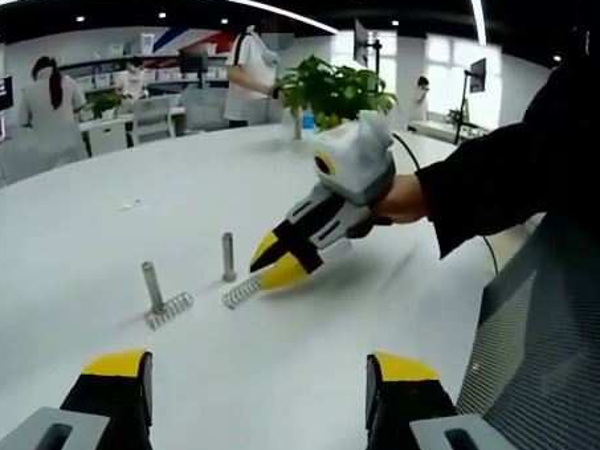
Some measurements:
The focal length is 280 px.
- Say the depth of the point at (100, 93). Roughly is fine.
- about 371 cm
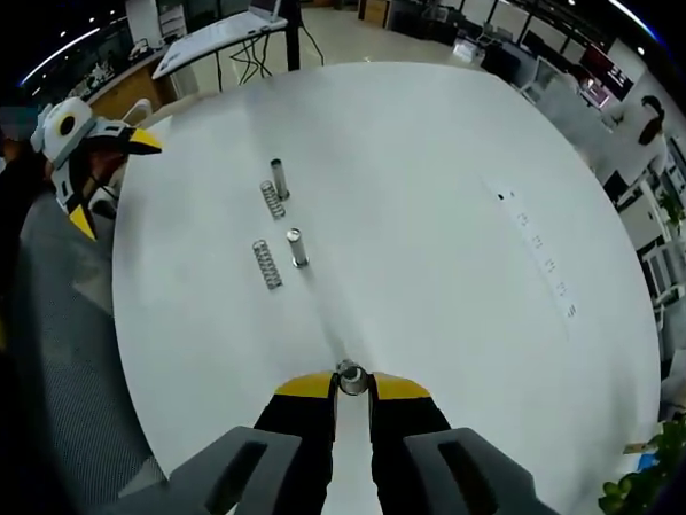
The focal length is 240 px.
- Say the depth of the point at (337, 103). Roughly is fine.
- about 38 cm
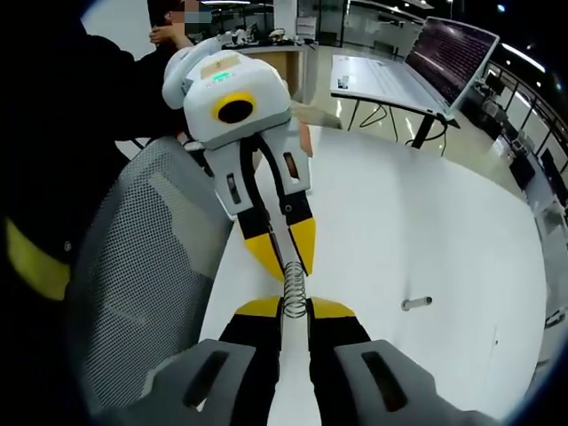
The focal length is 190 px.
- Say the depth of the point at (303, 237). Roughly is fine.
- about 15 cm
